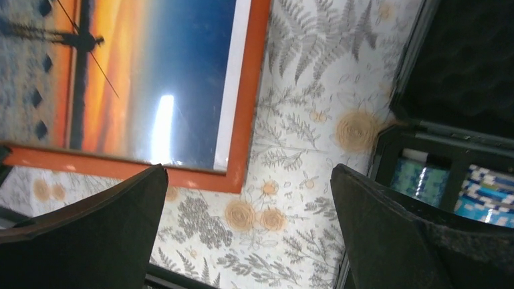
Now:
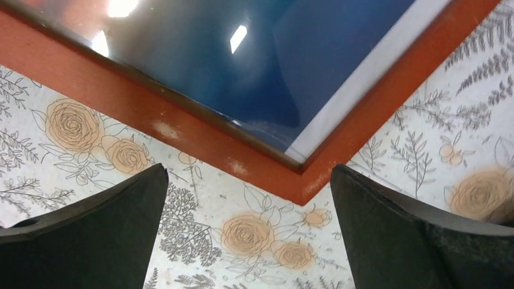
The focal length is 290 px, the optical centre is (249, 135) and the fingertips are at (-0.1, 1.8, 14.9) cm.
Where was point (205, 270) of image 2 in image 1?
[229, 249]
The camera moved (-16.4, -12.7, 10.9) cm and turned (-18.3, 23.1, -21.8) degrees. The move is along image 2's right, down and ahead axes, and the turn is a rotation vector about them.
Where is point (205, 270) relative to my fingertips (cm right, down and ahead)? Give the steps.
Match in image 1: (229, 249)
Lens distortion: small
Corrected for the turn = (229, 249) rotated by (18.3, -23.1, 21.8) degrees = (81, 121)
Shift in y = 121 − 270 = -149 px
Pixels from centre = 121 − 135 = -14 px
Depth = (focal length × move down − pixels from centre × move ahead) / shift = (290 × (-12.7) − (-14) × 10.9) / (-149) = (-3683 − (-152.6)) / (-149) = -3530.4 / (-149) = 23.7 cm
Right of the camera = (x − centre x) × depth / focal length = (205 − 249) × 23.7 / 290 = -3.6 cm
Down from the camera = (y − centre y) × depth / focal length = (270 − 135) × 23.7 / 290 = 11.0 cm
Offset = (right, down, depth) − fingertips = (-3.6, 11.0, 23.7) − (-0.1, 1.8, 14.9) = (-3.5, 9.2, 8.8) cm
Would closing now pinch that exact spot? no
